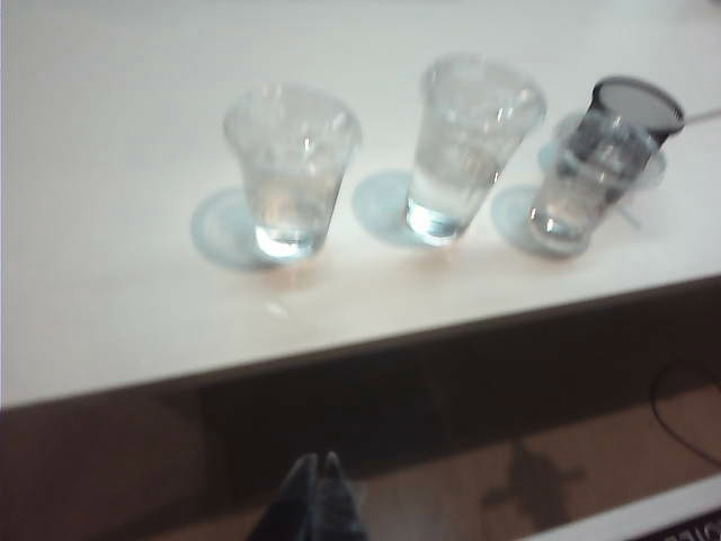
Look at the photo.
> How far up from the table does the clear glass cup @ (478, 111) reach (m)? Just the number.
0.148
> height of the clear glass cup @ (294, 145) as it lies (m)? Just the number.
0.126
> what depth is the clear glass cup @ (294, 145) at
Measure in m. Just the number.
0.348
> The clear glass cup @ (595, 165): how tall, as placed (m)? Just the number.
0.112
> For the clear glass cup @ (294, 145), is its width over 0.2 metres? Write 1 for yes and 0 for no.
0
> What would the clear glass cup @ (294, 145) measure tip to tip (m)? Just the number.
0.130
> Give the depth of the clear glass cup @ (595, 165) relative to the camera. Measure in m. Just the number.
0.421
